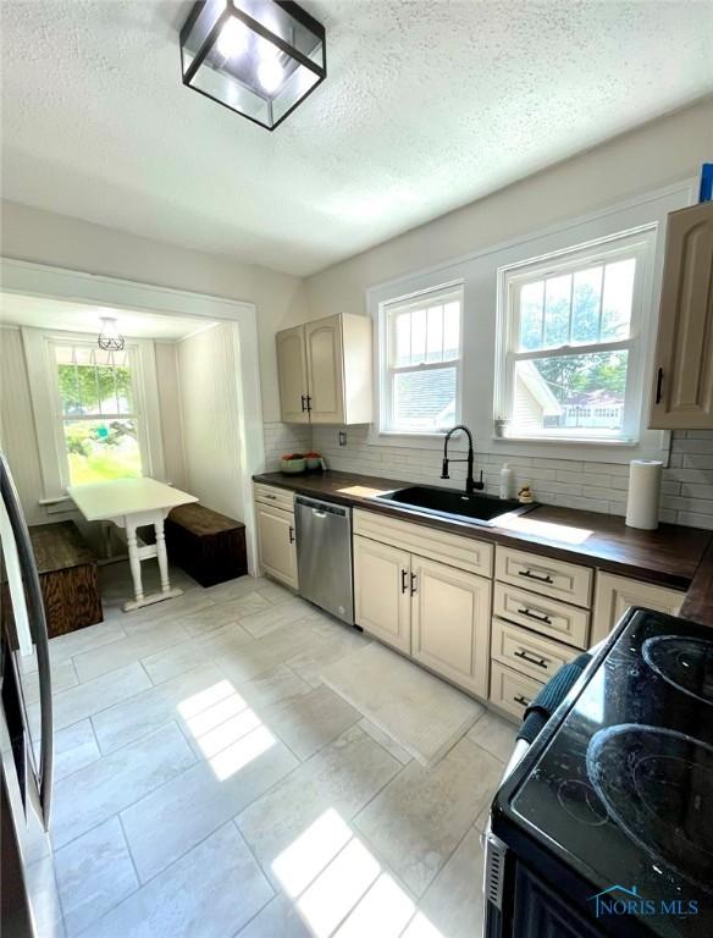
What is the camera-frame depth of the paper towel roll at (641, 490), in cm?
172.4
